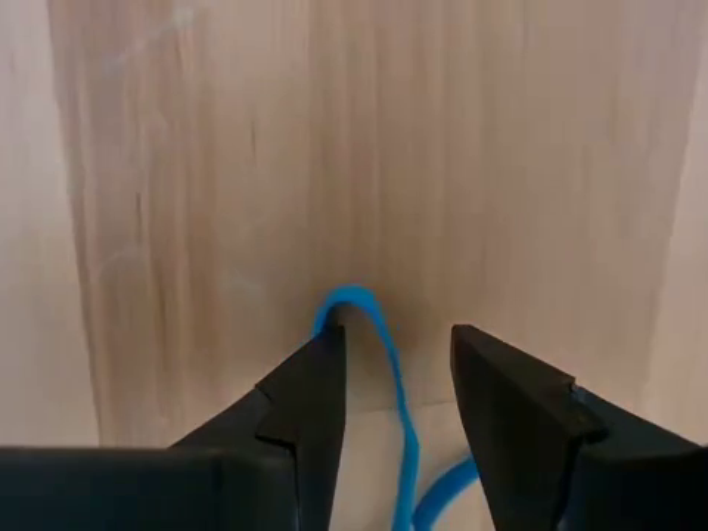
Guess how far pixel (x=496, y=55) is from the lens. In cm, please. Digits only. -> 10.4
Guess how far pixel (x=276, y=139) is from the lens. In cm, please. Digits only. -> 9.8
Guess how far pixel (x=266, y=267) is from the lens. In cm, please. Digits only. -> 10.3
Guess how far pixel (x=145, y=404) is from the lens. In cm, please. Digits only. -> 10.4
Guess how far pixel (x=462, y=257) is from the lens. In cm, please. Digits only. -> 11.3
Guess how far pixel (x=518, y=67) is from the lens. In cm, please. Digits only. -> 10.6
